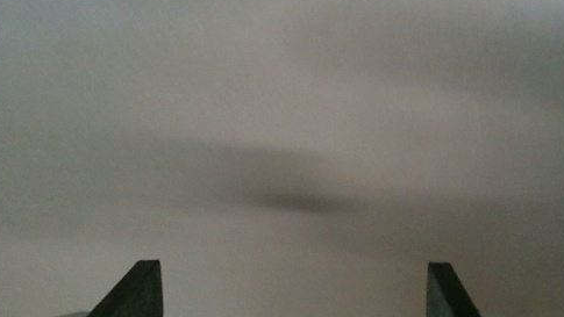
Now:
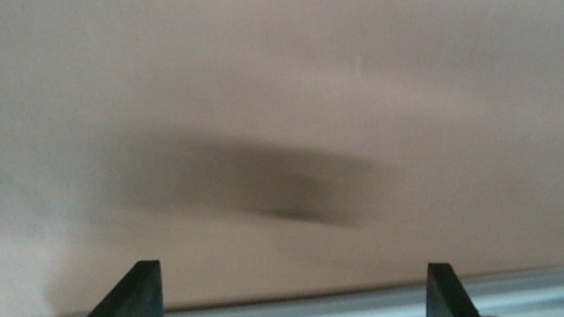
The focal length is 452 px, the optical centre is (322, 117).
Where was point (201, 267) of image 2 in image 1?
out of view
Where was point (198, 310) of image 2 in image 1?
out of view
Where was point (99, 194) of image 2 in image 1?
out of view
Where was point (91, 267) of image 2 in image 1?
out of view
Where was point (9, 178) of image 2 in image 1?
out of view
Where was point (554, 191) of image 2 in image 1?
out of view
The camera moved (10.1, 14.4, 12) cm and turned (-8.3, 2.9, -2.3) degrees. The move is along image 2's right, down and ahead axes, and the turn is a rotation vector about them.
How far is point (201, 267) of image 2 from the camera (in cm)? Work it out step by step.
In image 1: out of view, so can't triangulate
Depth by eye ≈ 20.2 cm
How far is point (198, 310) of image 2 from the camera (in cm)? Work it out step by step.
In image 1: out of view, so can't triangulate
Depth by eye ≈ 21.4 cm
